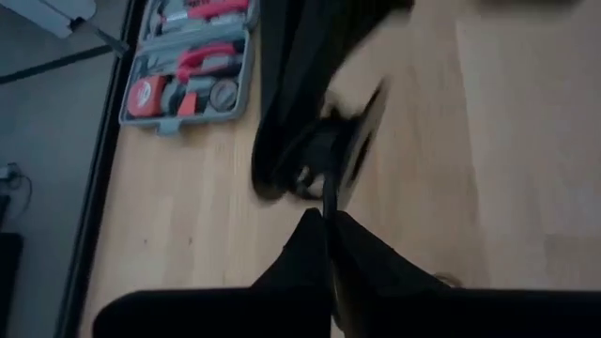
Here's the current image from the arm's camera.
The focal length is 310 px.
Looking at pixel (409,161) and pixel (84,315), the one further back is pixel (84,315).
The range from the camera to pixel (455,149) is 28.4 cm.
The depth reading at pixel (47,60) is 214.2 cm.
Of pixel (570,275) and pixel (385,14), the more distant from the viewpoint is pixel (570,275).
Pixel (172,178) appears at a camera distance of 40.0 cm.
